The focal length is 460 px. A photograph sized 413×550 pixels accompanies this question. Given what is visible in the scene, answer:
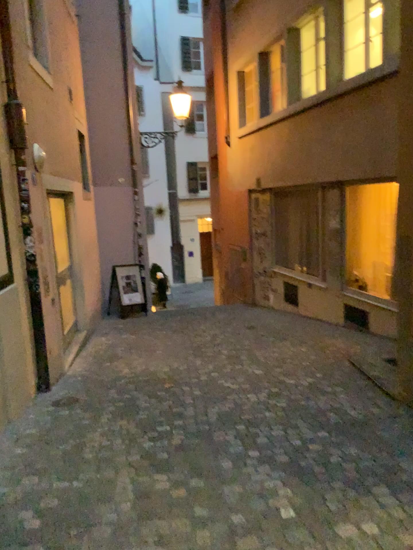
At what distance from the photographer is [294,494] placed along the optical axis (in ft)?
8.16

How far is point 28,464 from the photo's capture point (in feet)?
9.51

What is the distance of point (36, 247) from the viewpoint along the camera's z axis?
15.3ft

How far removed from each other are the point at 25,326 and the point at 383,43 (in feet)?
12.5

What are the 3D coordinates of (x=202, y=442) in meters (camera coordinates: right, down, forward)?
(-0.02, 1.20, 3.15)

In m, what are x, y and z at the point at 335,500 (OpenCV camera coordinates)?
(0.68, 1.22, 2.41)

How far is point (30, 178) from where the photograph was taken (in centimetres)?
446

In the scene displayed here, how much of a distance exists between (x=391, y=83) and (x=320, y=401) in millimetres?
2660

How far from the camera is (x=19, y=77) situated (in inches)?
173

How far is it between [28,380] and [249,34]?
3368 mm

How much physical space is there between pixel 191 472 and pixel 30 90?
4.13m

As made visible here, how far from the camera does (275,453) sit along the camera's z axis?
299cm

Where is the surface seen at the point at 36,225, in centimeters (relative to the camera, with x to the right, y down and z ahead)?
(-172, -44, 466)

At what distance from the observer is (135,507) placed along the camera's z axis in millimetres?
2359

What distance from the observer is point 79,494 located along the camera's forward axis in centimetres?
250

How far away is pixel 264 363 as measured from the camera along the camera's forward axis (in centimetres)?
490

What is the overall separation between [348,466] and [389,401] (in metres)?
1.15

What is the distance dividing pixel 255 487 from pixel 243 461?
32 centimetres
